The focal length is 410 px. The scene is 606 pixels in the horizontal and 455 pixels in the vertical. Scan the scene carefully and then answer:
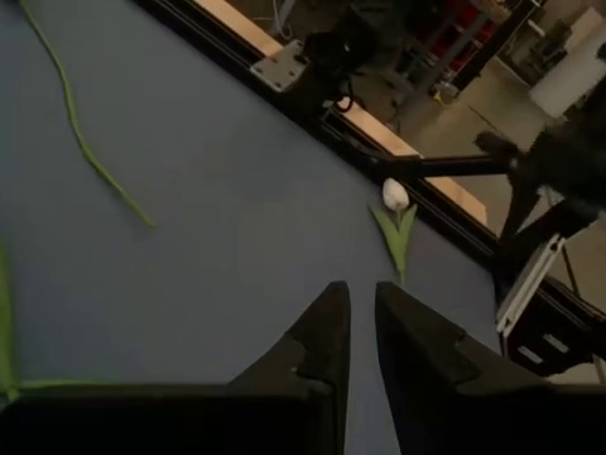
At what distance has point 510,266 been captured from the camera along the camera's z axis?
556 millimetres

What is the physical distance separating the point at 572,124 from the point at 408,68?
3.43 m

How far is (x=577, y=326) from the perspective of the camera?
0.59 metres

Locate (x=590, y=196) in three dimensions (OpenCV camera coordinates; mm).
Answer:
(259, -28, 351)

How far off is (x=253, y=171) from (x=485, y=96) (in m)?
4.88

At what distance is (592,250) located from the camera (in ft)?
11.67

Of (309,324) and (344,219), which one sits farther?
(344,219)

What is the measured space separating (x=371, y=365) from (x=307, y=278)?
0.10 m

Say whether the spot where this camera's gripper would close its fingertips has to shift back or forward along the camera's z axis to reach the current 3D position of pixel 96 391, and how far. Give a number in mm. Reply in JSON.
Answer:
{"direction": "back", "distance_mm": 73}

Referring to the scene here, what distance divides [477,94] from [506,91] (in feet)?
2.52

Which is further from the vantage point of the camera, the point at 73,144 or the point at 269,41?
the point at 269,41

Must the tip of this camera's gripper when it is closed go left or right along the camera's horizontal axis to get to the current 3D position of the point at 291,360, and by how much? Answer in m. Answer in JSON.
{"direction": "left", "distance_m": 0.019}

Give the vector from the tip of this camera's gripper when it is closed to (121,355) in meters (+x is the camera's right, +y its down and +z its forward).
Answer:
(-0.131, 0.061, 0.155)

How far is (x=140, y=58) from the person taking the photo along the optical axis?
46.3 centimetres

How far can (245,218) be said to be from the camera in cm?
39.4

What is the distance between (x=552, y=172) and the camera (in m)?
0.36

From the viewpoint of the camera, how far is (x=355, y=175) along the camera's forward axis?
0.55 meters

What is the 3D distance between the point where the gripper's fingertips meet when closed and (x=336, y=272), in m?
0.31

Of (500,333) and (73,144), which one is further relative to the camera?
(500,333)

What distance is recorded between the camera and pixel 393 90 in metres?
3.43

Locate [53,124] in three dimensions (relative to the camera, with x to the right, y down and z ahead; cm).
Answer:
(-20.5, -8.5, 34.8)

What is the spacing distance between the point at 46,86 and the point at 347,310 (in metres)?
0.39

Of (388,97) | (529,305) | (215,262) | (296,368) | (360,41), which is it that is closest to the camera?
(296,368)

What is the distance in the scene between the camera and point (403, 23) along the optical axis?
0.47m

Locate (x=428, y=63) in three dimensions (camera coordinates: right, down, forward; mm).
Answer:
(1062, -1379, 3391)

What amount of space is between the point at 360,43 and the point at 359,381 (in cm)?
37.1

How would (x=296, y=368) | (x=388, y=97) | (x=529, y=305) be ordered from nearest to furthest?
(x=296, y=368) → (x=529, y=305) → (x=388, y=97)
